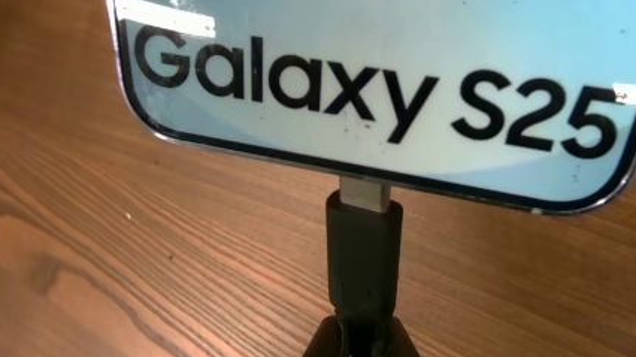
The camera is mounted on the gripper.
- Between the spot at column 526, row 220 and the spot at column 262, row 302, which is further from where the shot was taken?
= spot at column 262, row 302
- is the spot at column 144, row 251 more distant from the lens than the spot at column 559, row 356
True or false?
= true
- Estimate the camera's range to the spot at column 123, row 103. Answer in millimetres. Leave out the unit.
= 509
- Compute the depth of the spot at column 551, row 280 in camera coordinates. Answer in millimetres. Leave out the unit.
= 311
